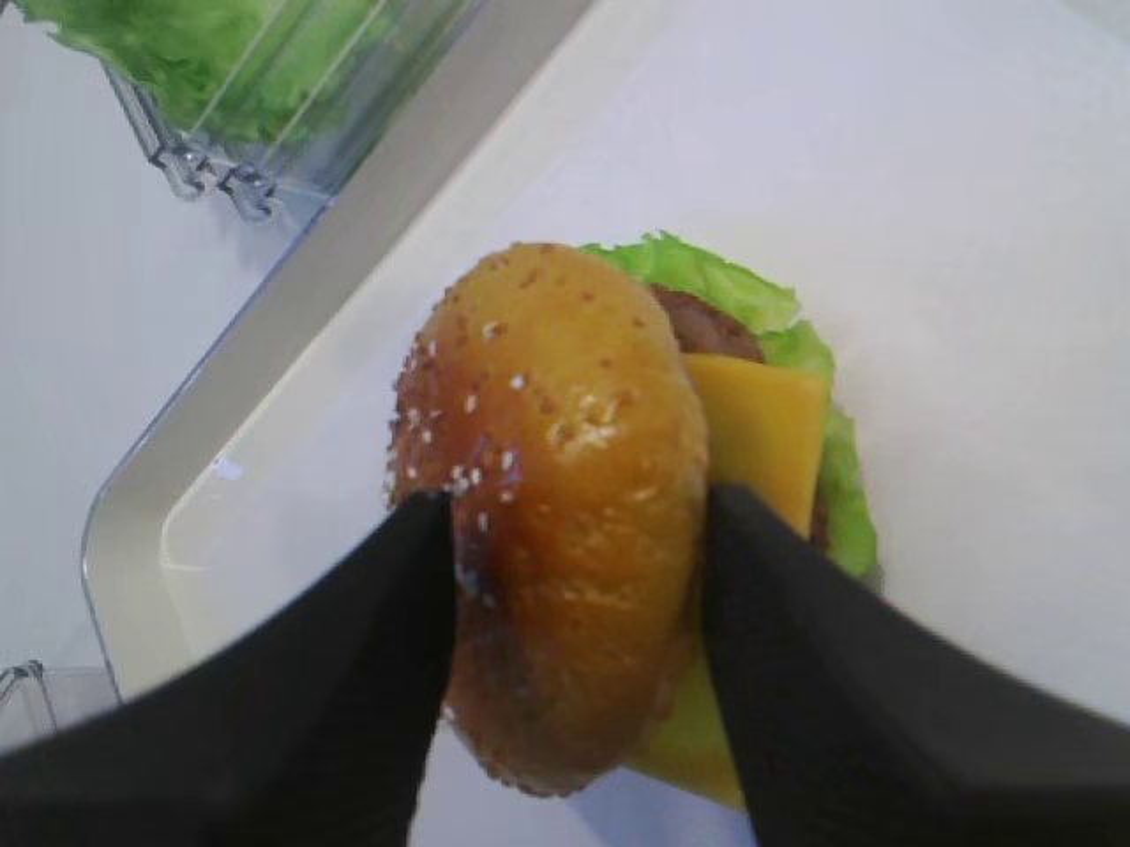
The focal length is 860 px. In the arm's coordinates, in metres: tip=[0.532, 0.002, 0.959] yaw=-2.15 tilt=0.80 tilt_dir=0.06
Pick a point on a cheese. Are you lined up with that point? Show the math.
Cheese: at (767, 413)
Going straight down, the gripper lands at: (573, 583)
Gap right in the picture ≈ 0.017 m
Gap up in the picture ≈ 0.029 m
Picture right, in the arm's axes = (cos(yaw), sin(yaw)) = (cos(-2.15), sin(-2.15)) = (-0.547, -0.837)
Picture up, in the arm's axes = (-sin(yaw), cos(yaw)) = (0.837, -0.547)
Move = gap right × picture right + gap up × picture up = 0.017 × (-0.547, -0.837) + 0.029 × (0.837, -0.547) = (0.015, -0.030) m
Target = tip + move = (0.532, 0.002) + (0.015, -0.030) = (0.547, -0.028) m
Length of the move = √(0.015² + (-0.030)²) = 0.034 m
Lined up (within 0.02 m)? 0.034 ≥ 0.02, so no
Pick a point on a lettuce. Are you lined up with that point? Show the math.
Lettuce: at (661, 260)
Going straight down, the gripper lands at: (573, 583)
Gap right in the picture ≈ -0.015 m (measured in the arm's xy plane; from this camera angle, the point appears right of the landing spot)
Gap up in the picture ≈ 0.074 m
Picture right, in the arm's axes = (cos(yaw), sin(yaw)) = (cos(-2.15), sin(-2.15)) = (-0.547, -0.837)
Picture up, in the arm's axes = (-sin(yaw), cos(yaw)) = (0.837, -0.547)
Move = gap right × picture right + gap up × picture up = -0.015 × (-0.547, -0.837) + 0.074 × (0.837, -0.547) = (0.070, -0.028) m
Target = tip + move = (0.532, 0.002) + (0.070, -0.028) = (0.602, -0.026) m
Length of the move = √(0.070² + (-0.028)²) = 0.075 m
Lined up (within 0.02 m)? 0.075 ≥ 0.02, so no
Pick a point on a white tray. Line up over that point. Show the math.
White tray: at (915, 163)
Going straight down, the gripper lands at: (573, 583)
Gap right in the picture ≈ 0.039 m
Gap up in the picture ≈ 0.095 m
Picture right, in the arm's axes = (cos(yaw), sin(yaw)) = (cos(-2.15), sin(-2.15)) = (-0.547, -0.837)
Picture up, in the arm's axes = (-sin(yaw), cos(yaw)) = (0.837, -0.547)
Move = gap right × picture right + gap up × picture up = 0.039 × (-0.547, -0.837) + 0.095 × (0.837, -0.547) = (0.058, -0.085) m
Target = tip + move = (0.532, 0.002) + (0.058, -0.085) = (0.590, -0.083) m
Length of the move = √(0.058² + (-0.085)²) = 0.103 m
Lined up already (within 0.02 m)? 0.103 ≥ 0.02, so no
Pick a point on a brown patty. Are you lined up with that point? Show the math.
Brown patty: at (703, 330)
Going straight down, the gripper lands at: (573, 583)
Gap right in the picture ≈ 0.003 m
Gap up in the picture ≈ 0.049 m
Picture right, in the arm's axes = (cos(yaw), sin(yaw)) = (cos(-2.15), sin(-2.15)) = (-0.547, -0.837)
Picture up, in the arm's axes = (-sin(yaw), cos(yaw)) = (0.837, -0.547)
Move = gap right × picture right + gap up × picture up = 0.003 × (-0.547, -0.837) + 0.049 × (0.837, -0.547) = (0.039, -0.029) m
Target = tip + move = (0.532, 0.002) + (0.039, -0.029) = (0.571, -0.027) m
Length of the move = √(0.039² + (-0.029)²) = 0.049 m
Lined up (within 0.02 m)? 0.049 ≥ 0.02, so no
